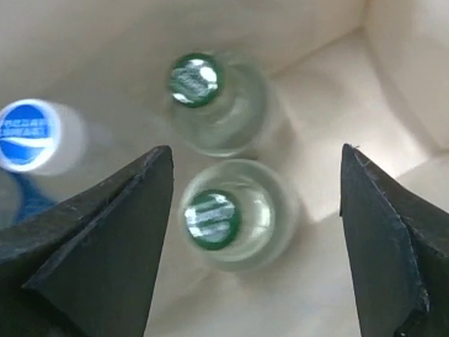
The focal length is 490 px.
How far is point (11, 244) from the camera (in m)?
0.075
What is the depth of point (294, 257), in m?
0.363
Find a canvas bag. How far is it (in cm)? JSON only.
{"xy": [427, 14], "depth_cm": 21.8}
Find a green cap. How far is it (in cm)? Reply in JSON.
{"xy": [210, 213], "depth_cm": 21.6}
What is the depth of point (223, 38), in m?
0.304
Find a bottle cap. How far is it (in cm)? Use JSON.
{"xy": [197, 74], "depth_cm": 23.0}
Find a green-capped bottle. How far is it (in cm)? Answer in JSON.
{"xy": [239, 209], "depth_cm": 21.7}
